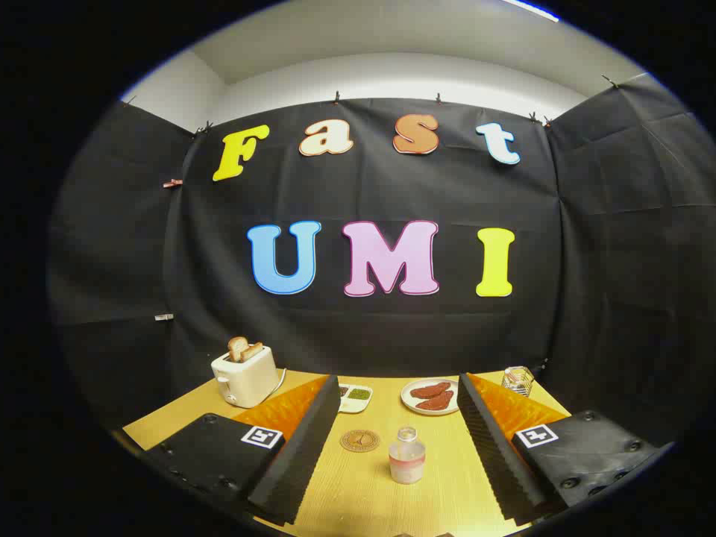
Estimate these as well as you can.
the bottle at (x=406, y=455) distance from lens = 10 inches
point (x=283, y=316) distance from point (x=245, y=393) = 16 inches
which farther point (x=497, y=323) vs point (x=406, y=394) = Point (x=497, y=323)
camera depth of point (x=383, y=209) = 35 inches
Euclidean distance point (x=441, y=258) to the bottle at (x=406, y=455) = 29 inches
viewer distance to point (x=441, y=258) = 33 inches
